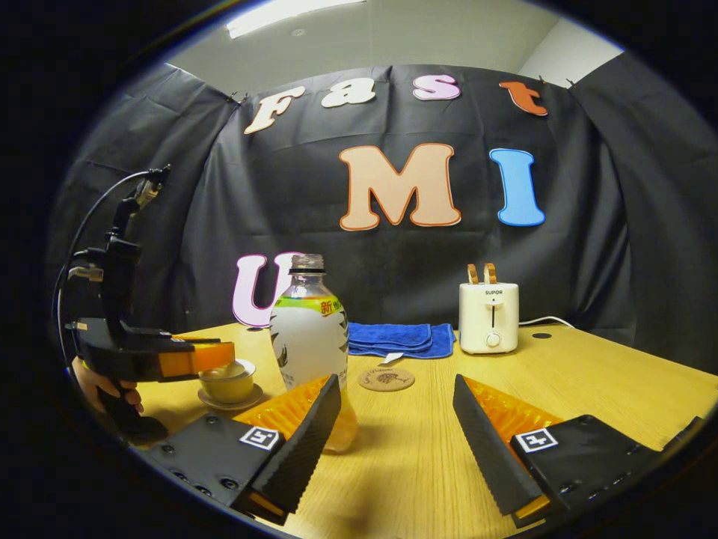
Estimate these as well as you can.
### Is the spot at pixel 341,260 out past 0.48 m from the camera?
yes

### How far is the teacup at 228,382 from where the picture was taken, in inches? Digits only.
8.1

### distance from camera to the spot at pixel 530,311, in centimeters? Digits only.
57.6

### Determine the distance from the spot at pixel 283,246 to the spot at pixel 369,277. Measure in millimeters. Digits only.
342

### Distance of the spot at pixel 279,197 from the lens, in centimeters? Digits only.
83.8

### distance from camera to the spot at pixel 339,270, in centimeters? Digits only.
76.9

